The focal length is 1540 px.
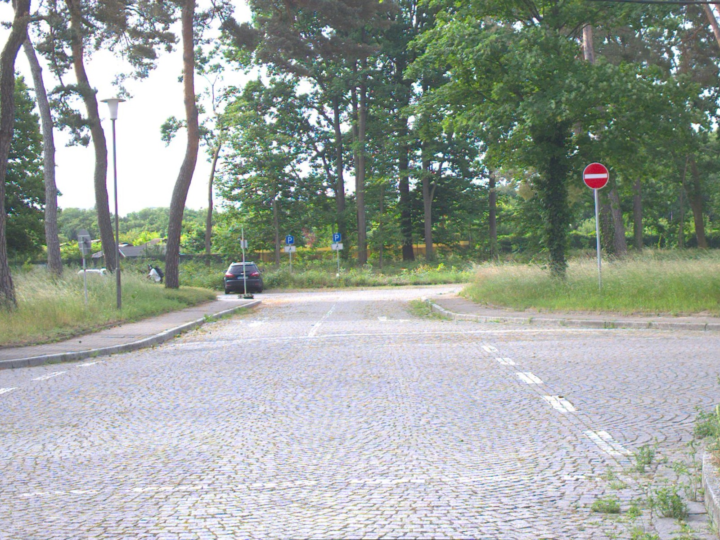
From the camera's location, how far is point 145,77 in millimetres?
60874

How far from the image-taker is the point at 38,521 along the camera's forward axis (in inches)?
357

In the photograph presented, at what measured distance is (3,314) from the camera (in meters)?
32.3

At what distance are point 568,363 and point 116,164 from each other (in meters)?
43.9

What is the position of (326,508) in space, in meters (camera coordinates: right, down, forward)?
(-0.20, 1.42, 9.23)

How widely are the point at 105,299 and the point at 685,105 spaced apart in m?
15.0

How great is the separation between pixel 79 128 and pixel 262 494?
129 feet

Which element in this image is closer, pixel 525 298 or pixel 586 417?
pixel 586 417

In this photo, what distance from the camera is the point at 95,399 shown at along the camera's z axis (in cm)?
1697

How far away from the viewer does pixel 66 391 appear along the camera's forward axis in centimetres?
1791

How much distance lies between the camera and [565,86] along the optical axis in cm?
3696

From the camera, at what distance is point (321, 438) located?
1256 cm

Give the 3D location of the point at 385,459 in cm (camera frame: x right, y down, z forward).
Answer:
(19, 137, 1127)

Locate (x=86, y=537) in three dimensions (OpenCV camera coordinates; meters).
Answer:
(-1.51, 1.46, 8.52)

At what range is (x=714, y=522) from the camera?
336 inches

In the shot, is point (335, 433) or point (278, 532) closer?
point (278, 532)

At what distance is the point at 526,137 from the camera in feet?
134

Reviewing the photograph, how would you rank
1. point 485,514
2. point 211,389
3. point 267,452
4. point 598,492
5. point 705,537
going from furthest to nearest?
1. point 211,389
2. point 267,452
3. point 598,492
4. point 485,514
5. point 705,537

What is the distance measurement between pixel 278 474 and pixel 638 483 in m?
2.42

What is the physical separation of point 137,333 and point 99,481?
21.4 meters

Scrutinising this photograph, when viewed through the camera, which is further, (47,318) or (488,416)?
(47,318)

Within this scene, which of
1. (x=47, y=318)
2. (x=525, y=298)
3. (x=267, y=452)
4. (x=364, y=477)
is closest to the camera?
(x=364, y=477)

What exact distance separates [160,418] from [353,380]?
409cm
